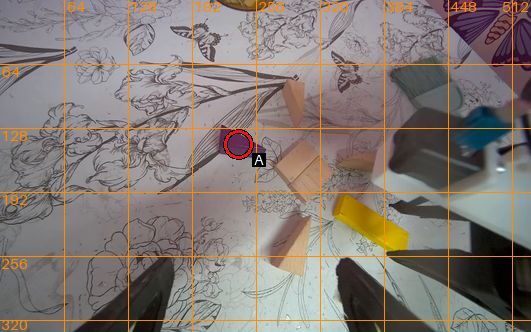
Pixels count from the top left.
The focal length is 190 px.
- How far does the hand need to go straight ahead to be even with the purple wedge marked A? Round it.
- 6 inches
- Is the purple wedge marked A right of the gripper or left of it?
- left
